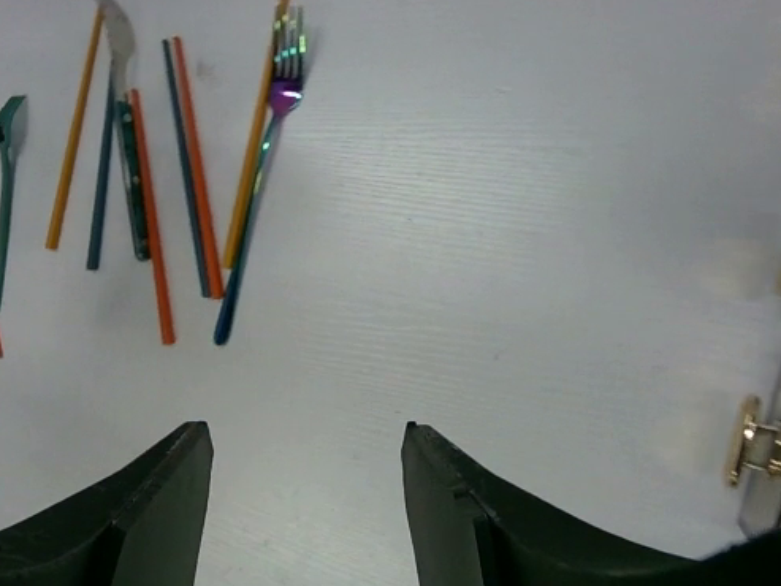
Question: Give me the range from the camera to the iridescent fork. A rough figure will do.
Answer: 388 mm

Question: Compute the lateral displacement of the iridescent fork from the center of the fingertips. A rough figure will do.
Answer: Left 11 mm

